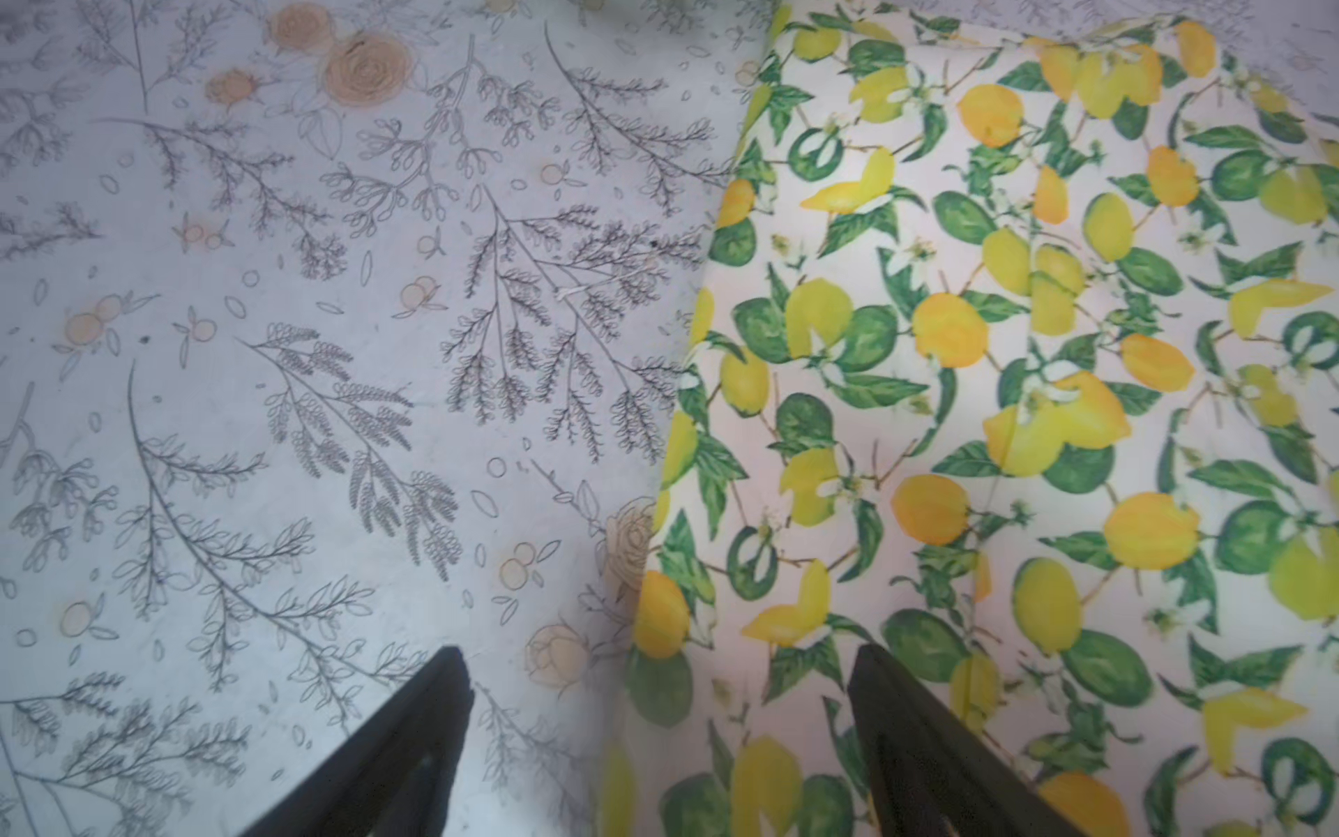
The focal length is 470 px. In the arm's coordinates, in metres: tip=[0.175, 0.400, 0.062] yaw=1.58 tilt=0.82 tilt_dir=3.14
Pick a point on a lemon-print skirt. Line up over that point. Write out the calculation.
Lemon-print skirt: at (1001, 460)
Where the gripper would land: (660, 654)
Gap right in the image: about 0.105 m
Gap up in the image: about 0.053 m
Image right, in the arm's axes = (cos(yaw), sin(yaw)) = (cos(1.58), sin(1.58)) = (-0.009, 1.000)
Image up, in the arm's axes = (-sin(yaw), cos(yaw)) = (-1.000, -0.009)
Move = gap right * image right + gap up * image up = 0.105 * (-0.009, 1.000) + 0.053 * (-1.000, -0.009) = (-0.054, 0.105) m
Goal = tip + move = (0.175, 0.400) + (-0.054, 0.105) = (0.121, 0.505) m
Length of the move = sqrt((-0.054)^2 + 0.105^2) = 0.118 m
Lined up before moving (within 0.02 m)? 0.118 >= 0.02, so no
